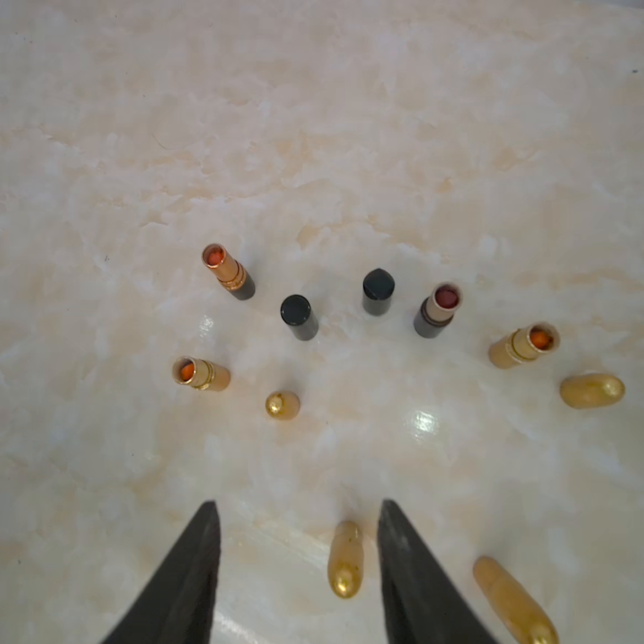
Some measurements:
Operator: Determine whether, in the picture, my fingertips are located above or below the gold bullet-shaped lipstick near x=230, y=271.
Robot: below
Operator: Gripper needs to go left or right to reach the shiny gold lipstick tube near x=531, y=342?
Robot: right
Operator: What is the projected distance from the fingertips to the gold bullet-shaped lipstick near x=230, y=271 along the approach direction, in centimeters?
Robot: 17.7
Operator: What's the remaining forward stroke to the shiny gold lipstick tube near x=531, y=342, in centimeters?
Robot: 12.1
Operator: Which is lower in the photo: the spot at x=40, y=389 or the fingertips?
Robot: the fingertips
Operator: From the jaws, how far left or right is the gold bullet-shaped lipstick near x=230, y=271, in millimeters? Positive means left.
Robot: 48
